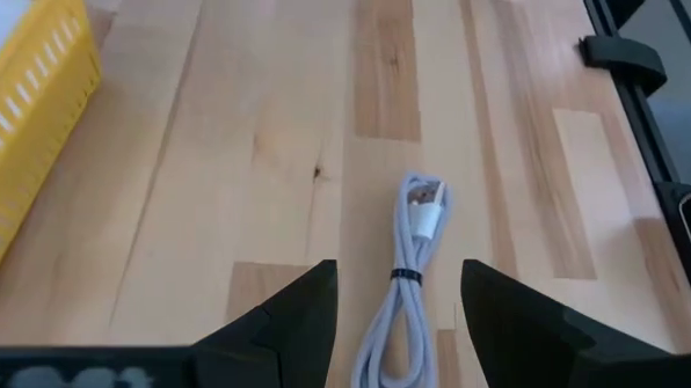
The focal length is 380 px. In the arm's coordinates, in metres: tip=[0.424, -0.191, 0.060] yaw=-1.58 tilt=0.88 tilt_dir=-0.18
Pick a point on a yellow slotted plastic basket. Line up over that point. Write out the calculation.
Yellow slotted plastic basket: at (46, 61)
Where the gripper would land: (364, 324)
Gap right in the image ≈ -0.135 m
Gap up in the image ≈ 0.087 m
Image right, in the arm's axes = (cos(yaw), sin(yaw)) = (cos(-1.58), sin(-1.58)) = (-0.009, -1.000)
Image up, in the arm's axes = (-sin(yaw), cos(yaw)) = (1.000, -0.009)
Move = gap right · image right + gap up · image up = -0.135 · (-0.009, -1.000) + 0.087 · (1.000, -0.009) = (0.088, 0.134) m
New position = tip + move = (0.424, -0.191) + (0.088, 0.134) = (0.512, -0.057) m
Length of the move = √(0.088² + 0.134²) = 0.160 m
Lined up already (within 0.02 m)? 0.160 ≥ 0.02, so no
